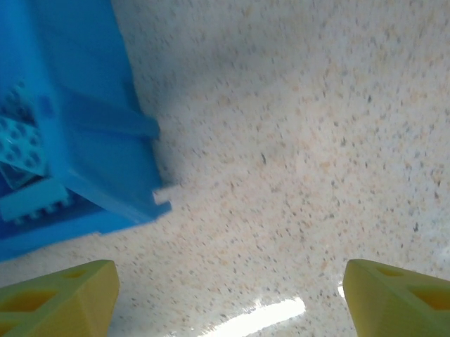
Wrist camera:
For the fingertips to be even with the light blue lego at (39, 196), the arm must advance 10.9 cm.
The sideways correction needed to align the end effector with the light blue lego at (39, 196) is 14.4 cm to the left.
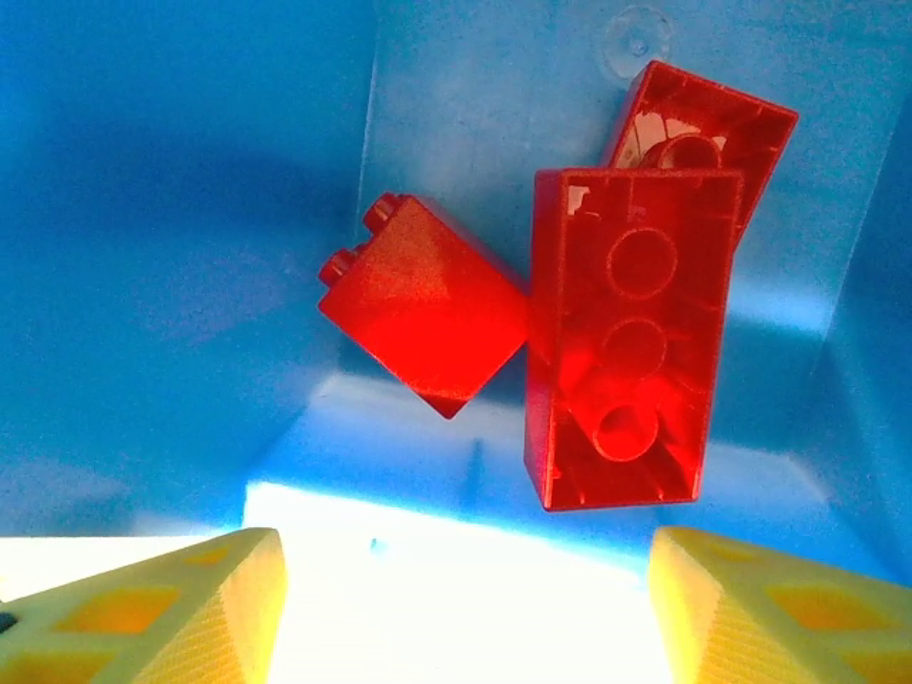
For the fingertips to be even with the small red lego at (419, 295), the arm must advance 3.5 cm.
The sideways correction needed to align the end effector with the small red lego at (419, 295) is 0.9 cm to the left.
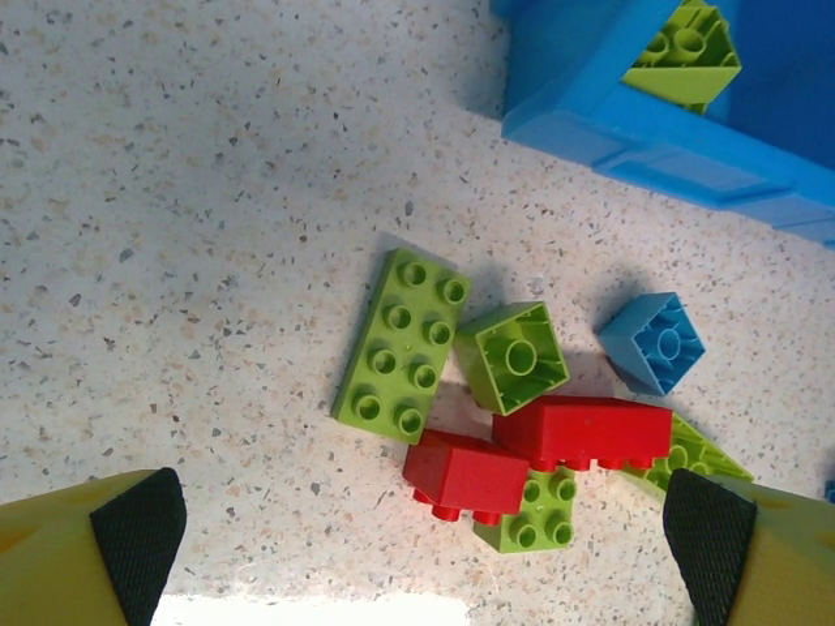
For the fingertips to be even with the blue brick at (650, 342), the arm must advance 11.7 cm.
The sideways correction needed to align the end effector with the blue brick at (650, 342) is 9.4 cm to the right.
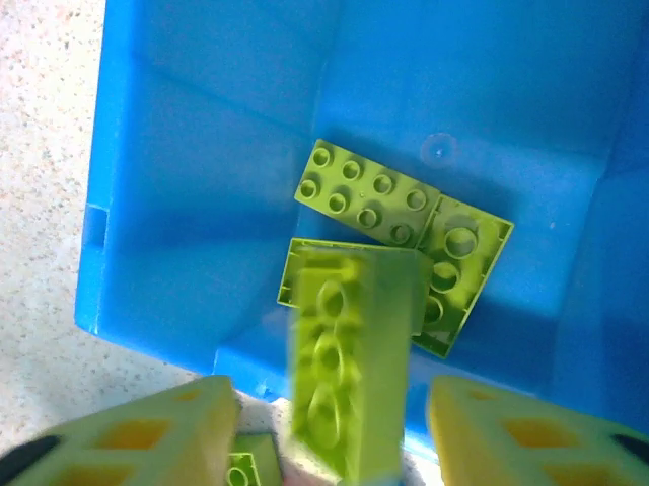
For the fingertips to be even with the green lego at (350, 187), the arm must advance 10.9 cm.
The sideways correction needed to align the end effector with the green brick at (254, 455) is 4.0 cm to the left.
